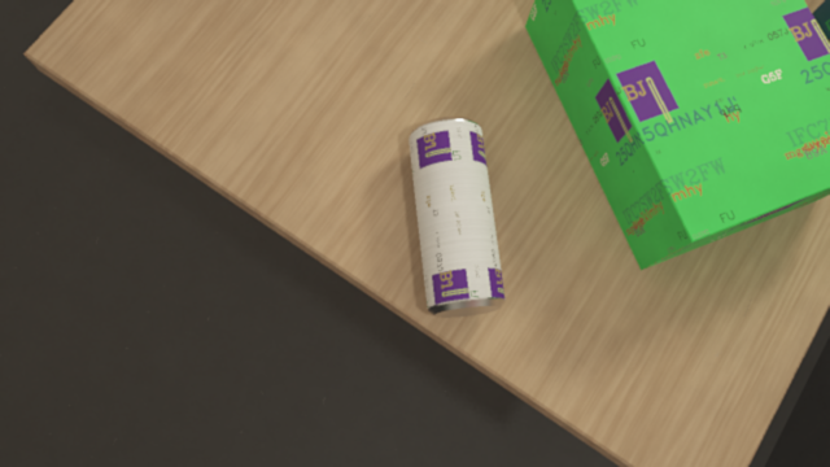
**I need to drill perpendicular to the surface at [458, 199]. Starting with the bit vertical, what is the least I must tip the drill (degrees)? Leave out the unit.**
1

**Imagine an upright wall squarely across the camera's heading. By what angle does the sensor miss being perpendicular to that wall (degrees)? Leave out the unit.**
15

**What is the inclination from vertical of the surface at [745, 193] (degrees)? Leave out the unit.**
90

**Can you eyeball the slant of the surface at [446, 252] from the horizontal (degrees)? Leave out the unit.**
27

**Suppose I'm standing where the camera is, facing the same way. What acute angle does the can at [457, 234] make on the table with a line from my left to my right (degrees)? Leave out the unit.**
84

